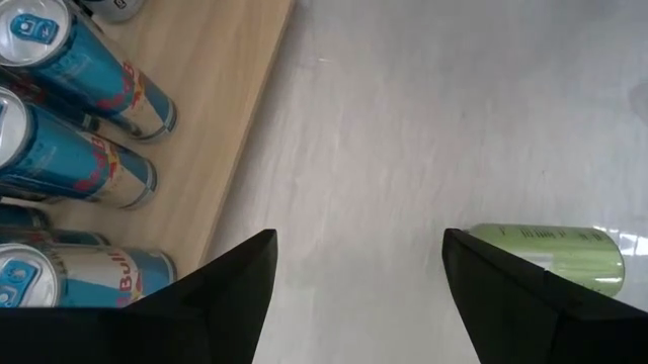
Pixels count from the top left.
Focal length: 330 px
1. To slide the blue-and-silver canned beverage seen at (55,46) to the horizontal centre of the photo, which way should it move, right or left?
Right
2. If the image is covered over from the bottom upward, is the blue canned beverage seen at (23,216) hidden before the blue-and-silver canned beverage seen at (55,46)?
Yes
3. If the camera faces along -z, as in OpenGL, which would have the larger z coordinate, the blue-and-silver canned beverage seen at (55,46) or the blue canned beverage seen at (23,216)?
The blue-and-silver canned beverage
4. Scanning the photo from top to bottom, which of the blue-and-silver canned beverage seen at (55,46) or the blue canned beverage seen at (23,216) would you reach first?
The blue-and-silver canned beverage
